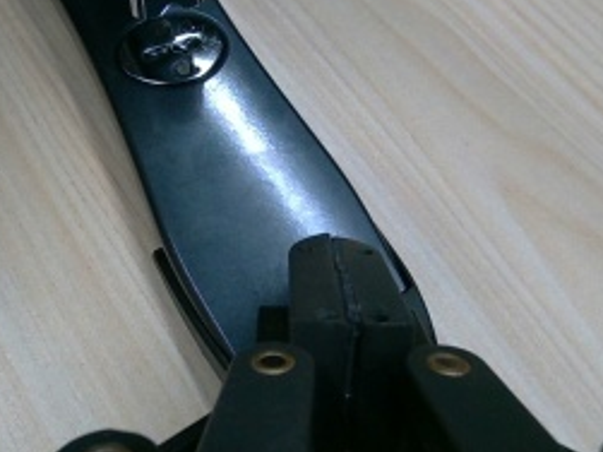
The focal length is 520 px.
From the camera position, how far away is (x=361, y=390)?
3.01 inches

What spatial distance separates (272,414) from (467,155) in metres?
0.117

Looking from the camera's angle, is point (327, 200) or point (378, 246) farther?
point (327, 200)

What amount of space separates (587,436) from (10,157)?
16.0 cm

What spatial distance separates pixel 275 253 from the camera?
11.6 cm

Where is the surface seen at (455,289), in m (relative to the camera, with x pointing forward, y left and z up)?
(0.137, -0.040, -0.017)

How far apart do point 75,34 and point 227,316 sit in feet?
0.324

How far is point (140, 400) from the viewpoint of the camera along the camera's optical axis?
0.369 ft

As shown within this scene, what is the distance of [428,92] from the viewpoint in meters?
0.164

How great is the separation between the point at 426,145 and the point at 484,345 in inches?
2.33

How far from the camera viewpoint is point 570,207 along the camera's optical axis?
0.154 metres

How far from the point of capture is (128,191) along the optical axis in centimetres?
13.3

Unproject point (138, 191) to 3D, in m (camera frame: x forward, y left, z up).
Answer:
(0.134, 0.042, 0.009)

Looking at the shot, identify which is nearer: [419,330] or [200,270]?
[419,330]

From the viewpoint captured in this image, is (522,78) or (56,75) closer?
(56,75)

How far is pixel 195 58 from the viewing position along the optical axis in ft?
0.443

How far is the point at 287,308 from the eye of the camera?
3.53 inches

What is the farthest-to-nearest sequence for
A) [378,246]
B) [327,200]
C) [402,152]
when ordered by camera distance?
[402,152]
[327,200]
[378,246]

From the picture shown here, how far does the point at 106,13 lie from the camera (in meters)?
0.137

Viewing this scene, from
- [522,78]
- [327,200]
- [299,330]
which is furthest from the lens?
[522,78]

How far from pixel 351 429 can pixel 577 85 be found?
14.9cm

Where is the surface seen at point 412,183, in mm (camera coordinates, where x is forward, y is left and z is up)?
(149, -31, 12)

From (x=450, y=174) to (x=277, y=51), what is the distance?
64 mm
